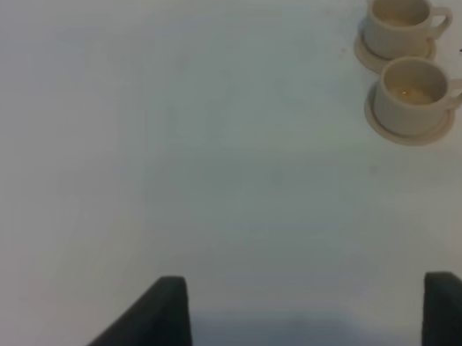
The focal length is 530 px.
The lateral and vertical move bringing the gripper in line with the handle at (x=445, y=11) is 132 mm right and 10 mm up.
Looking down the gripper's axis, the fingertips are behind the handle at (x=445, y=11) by 362 mm.
